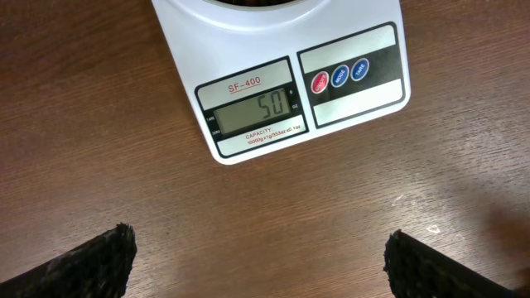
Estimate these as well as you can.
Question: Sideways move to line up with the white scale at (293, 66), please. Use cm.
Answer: Best guess: 2.0cm right.

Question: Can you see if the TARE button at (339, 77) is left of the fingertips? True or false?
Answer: False

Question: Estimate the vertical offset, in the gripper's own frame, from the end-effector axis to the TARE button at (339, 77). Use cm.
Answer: Shift 3.5cm up.

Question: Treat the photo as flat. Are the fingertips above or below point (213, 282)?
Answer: The fingertips appear above point (213, 282) in the photo.

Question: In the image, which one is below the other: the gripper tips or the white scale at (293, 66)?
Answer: The gripper tips appear below the white scale at (293, 66) in the image.

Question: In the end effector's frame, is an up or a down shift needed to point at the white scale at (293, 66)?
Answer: It's up in the gripper's frame.

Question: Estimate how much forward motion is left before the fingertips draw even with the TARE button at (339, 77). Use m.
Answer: The TARE button at (339, 77) is 0.119m ahead.

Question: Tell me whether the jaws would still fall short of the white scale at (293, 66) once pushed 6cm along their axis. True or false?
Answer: True

